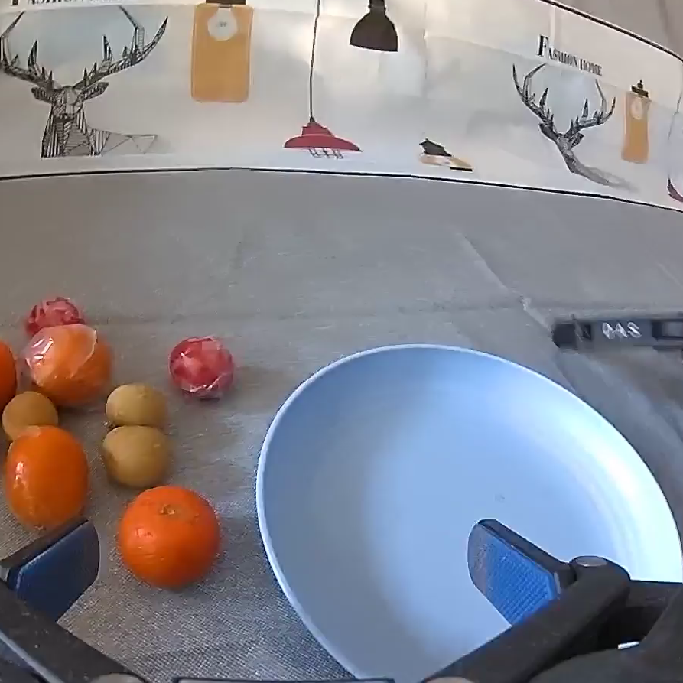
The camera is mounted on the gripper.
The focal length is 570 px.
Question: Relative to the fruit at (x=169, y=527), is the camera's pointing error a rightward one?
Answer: yes

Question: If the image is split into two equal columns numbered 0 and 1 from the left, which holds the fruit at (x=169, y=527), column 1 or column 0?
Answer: column 0

